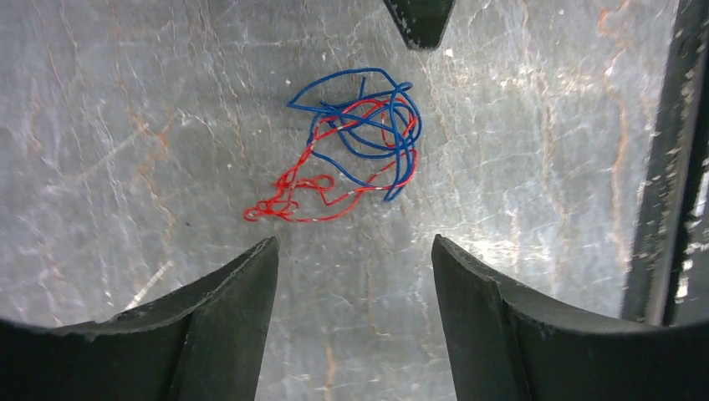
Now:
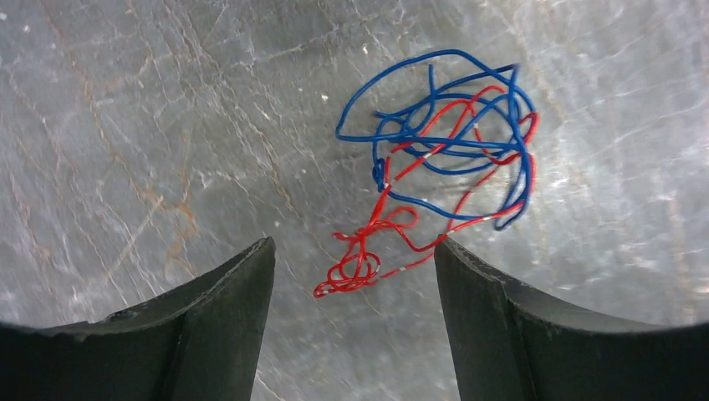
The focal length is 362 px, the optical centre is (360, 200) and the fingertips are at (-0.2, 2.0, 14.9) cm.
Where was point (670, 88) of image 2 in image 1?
[521, 136]
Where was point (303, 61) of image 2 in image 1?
[279, 53]
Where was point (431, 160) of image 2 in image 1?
[352, 145]
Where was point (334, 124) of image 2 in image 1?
[289, 100]
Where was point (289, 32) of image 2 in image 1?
[275, 31]
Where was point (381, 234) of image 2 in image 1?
[304, 192]
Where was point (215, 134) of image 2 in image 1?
[202, 88]
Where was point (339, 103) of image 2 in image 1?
[296, 88]
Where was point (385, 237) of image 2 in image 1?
[306, 195]
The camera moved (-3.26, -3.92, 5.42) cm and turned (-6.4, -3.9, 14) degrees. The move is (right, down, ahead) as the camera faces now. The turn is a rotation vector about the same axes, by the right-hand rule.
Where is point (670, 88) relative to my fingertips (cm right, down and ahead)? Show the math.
Match in image 1: (521, 136)
Lens distortion: small
Without the rotation = (521, 136) rotated by (6.4, 3.9, -14) degrees = (530, 48)
Parallax in x = 530 − 670 = -140 px
Pixels from centre = 530 − 360 = 170 px
Depth = (focal length × move right − pixels from centre × move ahead) / parallax = (362 × (-3.26) − 170 × 5.42) / (-140) = (-1180.12 − 921.4) / (-140) = -2101.52 / (-140) = 15.0 cm
Right of the camera ≈ 13.1 cm
Down from the camera ≈ -4.7 cm
Offset = (right, down, depth) − fingertips = (13.1, -4.7, 15.0) − (-0.2, 2.0, 14.9) = (13.3, -6.7, 0.1) cm
Between the fingers? no
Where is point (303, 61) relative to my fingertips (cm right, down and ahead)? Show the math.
Match in image 1: (279, 53)
Lens distortion: small
Without the rotation = (279, 53) rotated by (6.4, 3.9, -14) degrees = (262, 29)
Parallax in x = 262 − 303 = -41 px
Pixels from centre = 262 − 360 = -98 px
Depth = (focal length × move right − pixels from centre × move ahead) / parallax = (362 × (-3.26) − (-98) × 5.42) / (-41) = (-1180.12 − (-531.16)) / (-41) = -648.96 / (-41) = 15.8 cm
Right of the camera = (x − centre x) × depth / focal length = (303 − 360) × 15.8 / 362 = -2.5 cm
Down from the camera = (y − centre y) × depth / focal length = (61 − 200) × 15.8 / 362 = -6.1 cm
Offset = (right, down, depth) − fingertips = (-2.5, -6.1, 15.8) − (-0.2, 2.0, 14.9) = (-2.3, -8.1, 0.9) cm
Between the fingers? no
